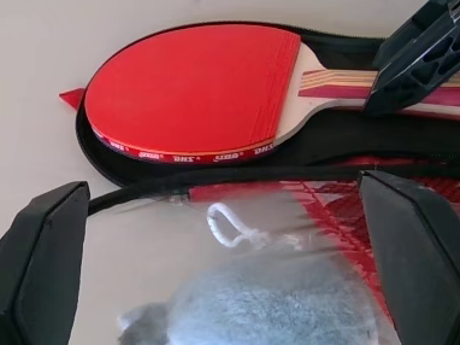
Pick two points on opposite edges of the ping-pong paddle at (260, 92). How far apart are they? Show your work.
Actual size ~ 19.0 cm
Opposite edges: (85, 97), (368, 89)
Size in pixels = sqrt((368 - 85)**2 + (97 - 89)**2) = 283 px
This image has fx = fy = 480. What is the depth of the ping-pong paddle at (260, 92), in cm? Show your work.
Distance = focal length * actual size / size in pixels = 480 * 19.0 / 283 = 32.2 cm
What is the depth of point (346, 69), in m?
0.33
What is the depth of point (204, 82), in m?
0.33
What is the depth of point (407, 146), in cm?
27.7
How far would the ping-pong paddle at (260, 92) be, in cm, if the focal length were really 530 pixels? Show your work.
Distance = focal length * actual size / size in pixels = 530 * 19.0 / 283 = 35.6 cm
